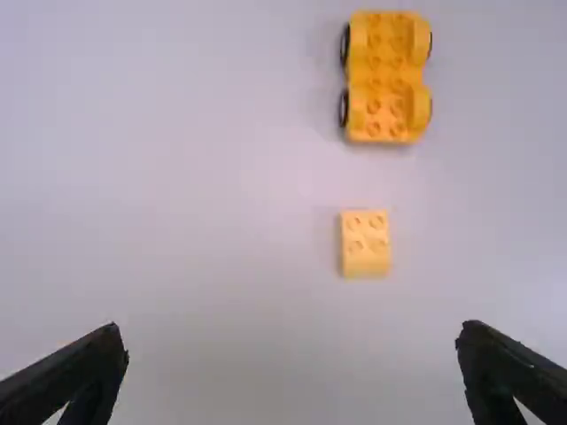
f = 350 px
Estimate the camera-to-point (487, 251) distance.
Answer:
The depth is 257 mm.
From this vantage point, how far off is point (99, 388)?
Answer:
Somewhere near 83 mm.
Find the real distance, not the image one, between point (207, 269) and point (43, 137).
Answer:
155 mm or so.
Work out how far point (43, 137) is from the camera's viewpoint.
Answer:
About 252 mm.
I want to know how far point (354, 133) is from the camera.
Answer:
239 mm or so.
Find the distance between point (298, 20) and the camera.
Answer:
It's about 256 mm away.
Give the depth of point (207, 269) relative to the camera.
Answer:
It's roughly 252 mm from the lens.
